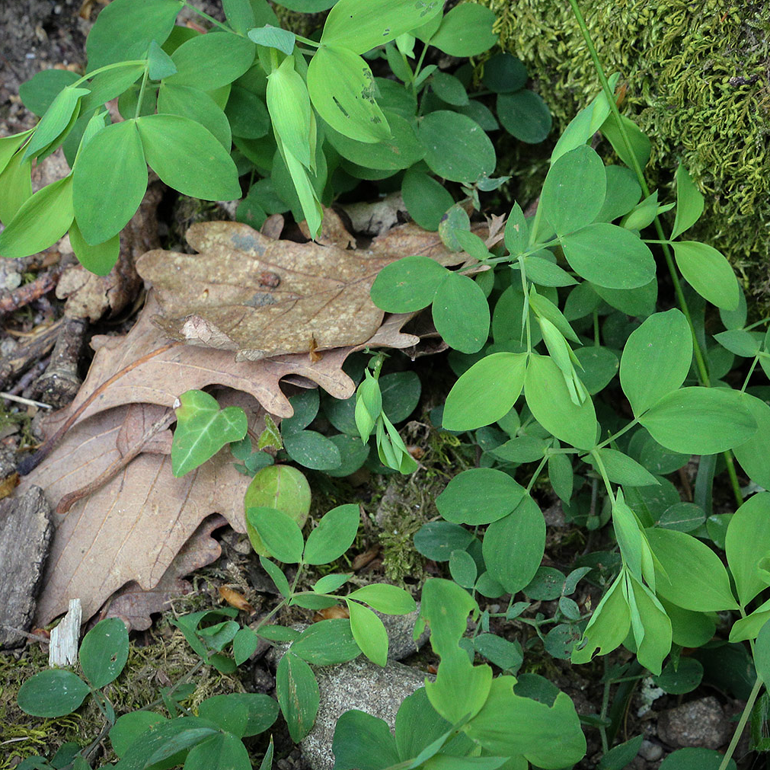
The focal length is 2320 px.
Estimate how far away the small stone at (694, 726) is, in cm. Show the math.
Edges: (657, 727), (732, 727)
Actual span ≈ 2.3 cm
Apparent span = 732 - 657 = 75 px
Distance = focal length * actual span / apparent span = 2320 * 2.3 / 75 = 71.1 cm
